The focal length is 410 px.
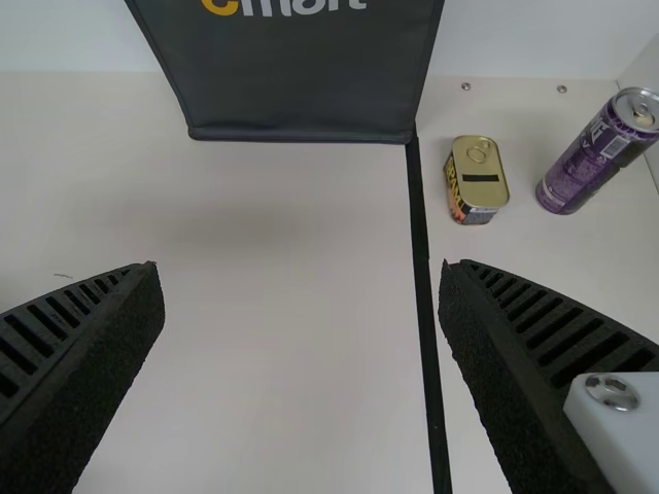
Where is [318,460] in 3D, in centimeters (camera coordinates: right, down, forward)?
(-1.1, 20.4, 38.3)

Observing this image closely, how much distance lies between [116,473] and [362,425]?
237mm

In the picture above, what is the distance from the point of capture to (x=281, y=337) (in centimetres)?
43.2

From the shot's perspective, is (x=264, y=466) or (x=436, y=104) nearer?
(x=264, y=466)

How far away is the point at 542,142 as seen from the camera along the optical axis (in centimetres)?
54.6

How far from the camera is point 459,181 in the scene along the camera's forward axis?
0.460 meters

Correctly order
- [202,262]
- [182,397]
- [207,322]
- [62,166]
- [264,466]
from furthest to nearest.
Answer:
[62,166] > [202,262] > [207,322] > [182,397] > [264,466]

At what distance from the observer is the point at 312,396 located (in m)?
0.407

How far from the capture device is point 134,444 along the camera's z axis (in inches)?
15.23

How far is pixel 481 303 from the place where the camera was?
9.1cm

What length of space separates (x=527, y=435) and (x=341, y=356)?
0.367 m

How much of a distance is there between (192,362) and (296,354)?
108mm

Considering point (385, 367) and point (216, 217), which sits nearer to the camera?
point (385, 367)

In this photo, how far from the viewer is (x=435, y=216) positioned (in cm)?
49.5

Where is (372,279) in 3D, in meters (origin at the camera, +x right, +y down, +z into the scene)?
(0.047, 0.037, 0.460)

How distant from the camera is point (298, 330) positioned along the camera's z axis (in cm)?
43.4

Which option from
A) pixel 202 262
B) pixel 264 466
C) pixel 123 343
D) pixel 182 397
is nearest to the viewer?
pixel 123 343

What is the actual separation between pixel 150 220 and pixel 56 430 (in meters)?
0.458

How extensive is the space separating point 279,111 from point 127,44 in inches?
9.88

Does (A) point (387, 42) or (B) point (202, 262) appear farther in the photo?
(B) point (202, 262)

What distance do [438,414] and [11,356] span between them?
1.294 feet

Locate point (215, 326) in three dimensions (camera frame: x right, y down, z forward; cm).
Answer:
(-12.3, 8.6, 43.5)

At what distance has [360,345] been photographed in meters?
0.429
